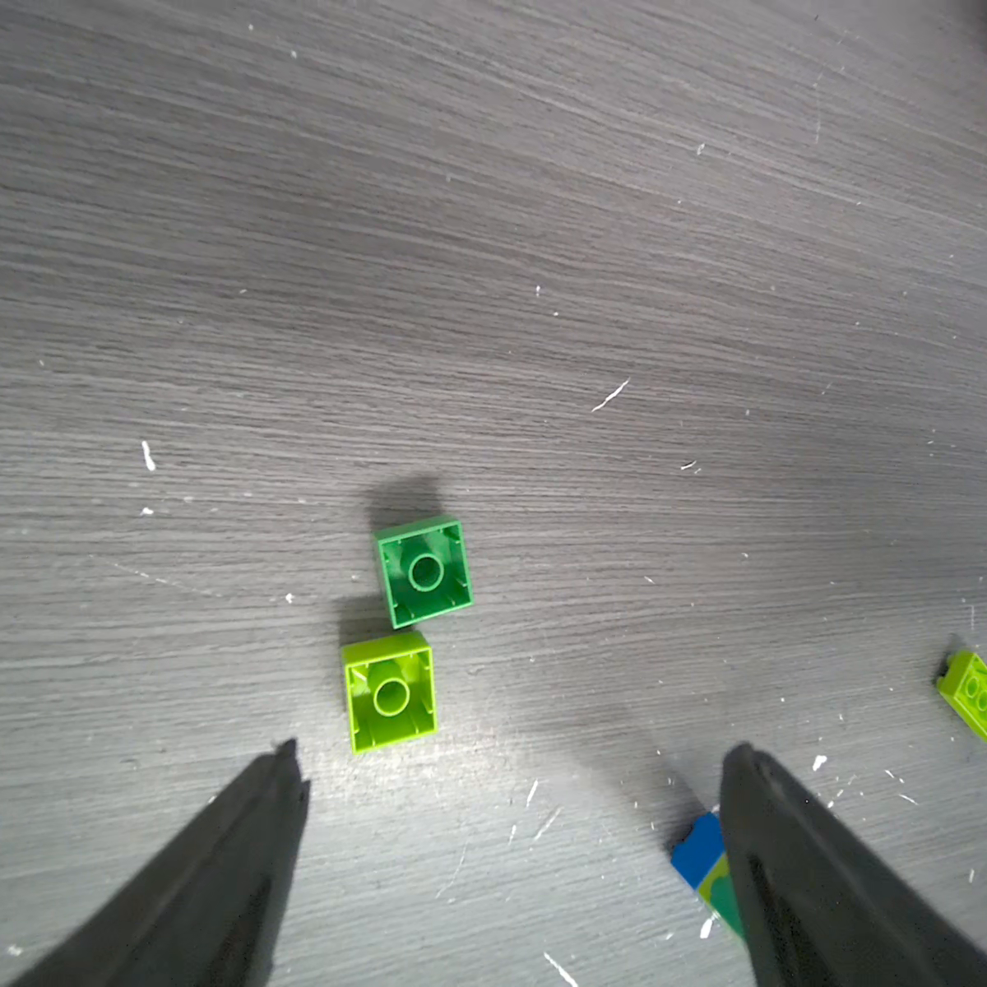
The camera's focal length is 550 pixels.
Q1. If the wrist camera were rolled a full turn about its viewing axis before the shot, which side of the small lime brick at (972, 690) would the lime square lego brick at (391, 697) appear on, right or left?
A1. Left.

Q2. If an ultrasonic sensor beside the lens pinged both, which echo would return last: the lime square lego brick at (391, 697) or the small lime brick at (972, 690)?
A2. The small lime brick.

Q3. Going sideways from the right border of the picture to the small lime brick at (972, 690), would the path cross the lime square lego brick at (391, 697)'s horizontal position?
A3. No.

Q4. Would the small lime brick at (972, 690) need a longer hook than the lime square lego brick at (391, 697) to pull it in to the camera?
A4. Yes.

